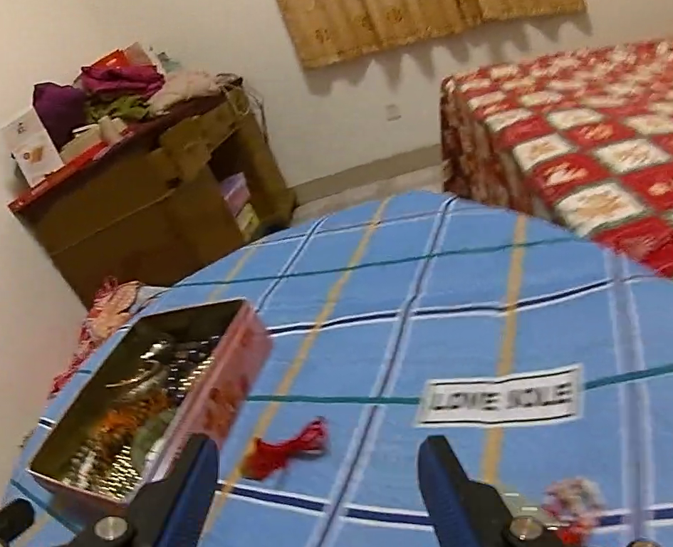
Prompt: If I'm looking through this camera, how far away is the point at (297, 383) (m)? Round it. Return JSON.
Response: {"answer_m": 0.3}

Prompt: the camera and the point at (410, 171) less than 5 m apart? Return JSON.
Response: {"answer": true}

Prompt: Report the depth value at the point at (149, 229). [m] Round it. Return JSON.
Response: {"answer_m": 1.3}

Prompt: What distance is the point at (352, 258) from the camera at (m)? Round it. Return JSON.
Response: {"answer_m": 0.4}

Prompt: Along the viewing direction, how far away is the point at (145, 215) (m)? Round it. Return JSON.
Response: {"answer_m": 1.2}

Prompt: how far apart the point at (105, 49) and the point at (145, 215)
[m] Round it. Return JSON.
Response: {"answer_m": 1.4}

Prompt: How far away from the viewer does the point at (354, 179) sit (m)? Round it. Return JSON.
Response: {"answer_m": 2.4}

